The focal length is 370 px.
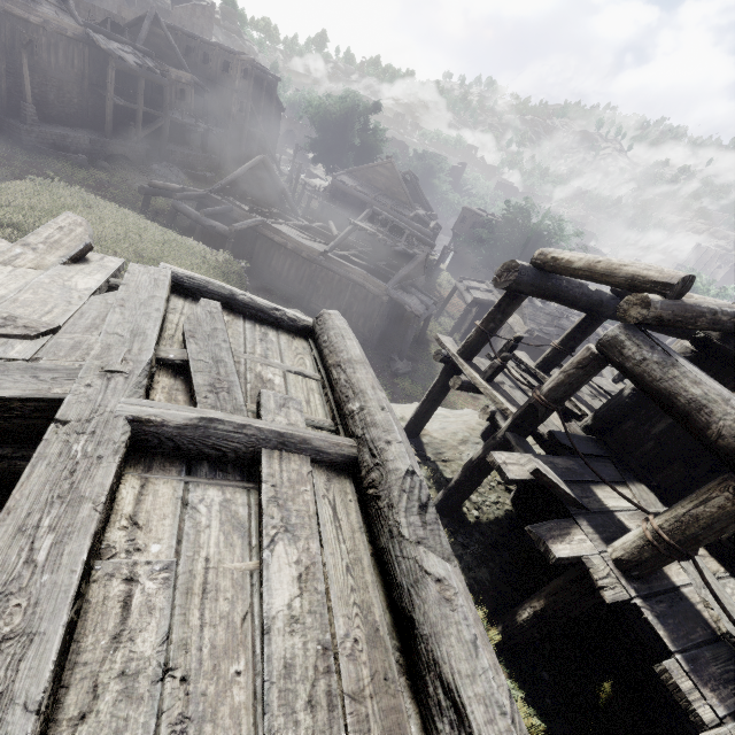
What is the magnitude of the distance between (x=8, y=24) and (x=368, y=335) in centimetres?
2719

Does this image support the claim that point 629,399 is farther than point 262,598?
Yes

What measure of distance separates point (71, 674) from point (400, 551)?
1.75 meters

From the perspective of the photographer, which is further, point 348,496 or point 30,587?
point 348,496

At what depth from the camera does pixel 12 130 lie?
22.1 metres

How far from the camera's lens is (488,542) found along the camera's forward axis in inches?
287

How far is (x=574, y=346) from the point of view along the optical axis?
850 cm

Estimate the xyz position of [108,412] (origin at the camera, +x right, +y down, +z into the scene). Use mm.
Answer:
(-1621, 284, 2301)

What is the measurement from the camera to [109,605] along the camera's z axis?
1698 millimetres

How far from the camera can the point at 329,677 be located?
6.34ft

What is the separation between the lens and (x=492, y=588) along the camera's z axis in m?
6.52

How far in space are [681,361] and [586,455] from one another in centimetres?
257

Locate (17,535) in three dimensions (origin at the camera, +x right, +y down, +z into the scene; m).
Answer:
(-1.56, 0.75, 1.63)

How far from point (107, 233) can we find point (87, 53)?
22.8m

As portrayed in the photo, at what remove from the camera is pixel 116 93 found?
2756 cm

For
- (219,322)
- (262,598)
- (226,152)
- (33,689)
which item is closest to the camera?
(33,689)

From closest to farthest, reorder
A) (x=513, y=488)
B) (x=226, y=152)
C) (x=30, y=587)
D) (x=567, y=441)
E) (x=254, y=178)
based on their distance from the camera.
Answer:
(x=30, y=587), (x=567, y=441), (x=513, y=488), (x=254, y=178), (x=226, y=152)

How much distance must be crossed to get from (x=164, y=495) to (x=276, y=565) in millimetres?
805

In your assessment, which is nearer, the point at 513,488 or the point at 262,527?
the point at 262,527

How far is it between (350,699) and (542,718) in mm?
4941

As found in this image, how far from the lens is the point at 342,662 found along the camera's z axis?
2.02m

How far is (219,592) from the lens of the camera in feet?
6.58

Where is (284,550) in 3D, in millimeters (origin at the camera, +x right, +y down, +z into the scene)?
(-517, 1137, 2281)
